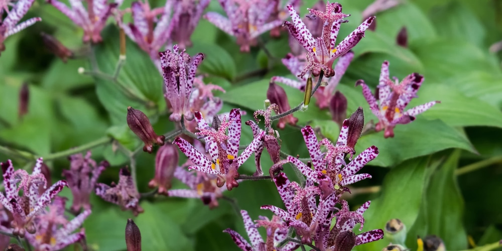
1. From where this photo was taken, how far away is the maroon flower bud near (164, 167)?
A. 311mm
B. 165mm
A. 311mm
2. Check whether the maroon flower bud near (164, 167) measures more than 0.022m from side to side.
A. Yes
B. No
B. No
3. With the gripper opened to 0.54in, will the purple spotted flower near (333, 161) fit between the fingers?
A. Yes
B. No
B. No
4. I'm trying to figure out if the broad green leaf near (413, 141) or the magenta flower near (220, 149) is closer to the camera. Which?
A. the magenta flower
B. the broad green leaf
A. the magenta flower
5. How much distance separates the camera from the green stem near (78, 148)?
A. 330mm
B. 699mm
A. 330mm
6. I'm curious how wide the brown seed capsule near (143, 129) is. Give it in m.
0.007m
